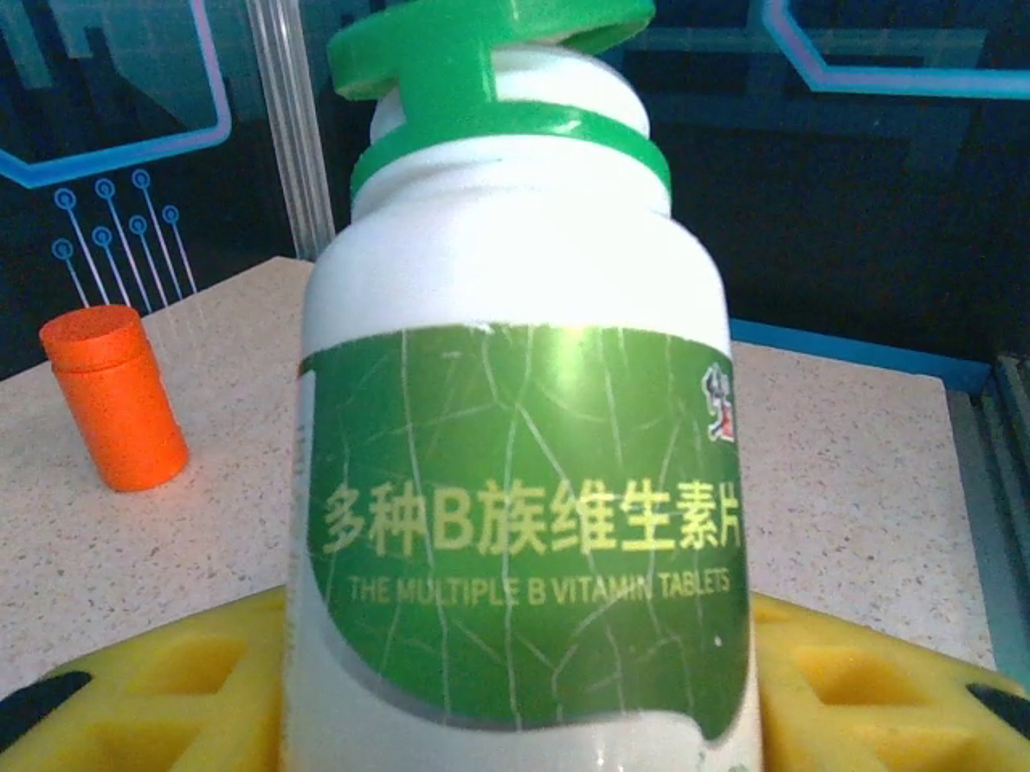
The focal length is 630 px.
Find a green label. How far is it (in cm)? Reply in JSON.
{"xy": [527, 513], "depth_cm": 4.8}
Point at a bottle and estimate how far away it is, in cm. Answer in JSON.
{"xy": [520, 571], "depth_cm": 4.8}
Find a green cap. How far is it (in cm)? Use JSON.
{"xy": [424, 47], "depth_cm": 6.1}
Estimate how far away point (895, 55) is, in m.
0.458
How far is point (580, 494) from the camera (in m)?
0.049
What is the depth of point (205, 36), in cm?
61.3
